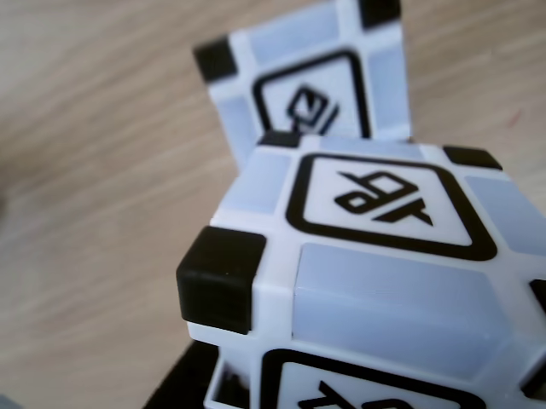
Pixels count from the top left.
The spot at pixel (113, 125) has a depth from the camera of 0.108 meters.
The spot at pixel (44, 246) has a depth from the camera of 0.126 meters.
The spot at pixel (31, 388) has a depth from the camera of 0.172 meters.
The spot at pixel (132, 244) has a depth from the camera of 0.135 meters.
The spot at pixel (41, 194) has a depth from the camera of 0.115 meters.
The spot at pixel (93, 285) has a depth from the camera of 0.142 meters.
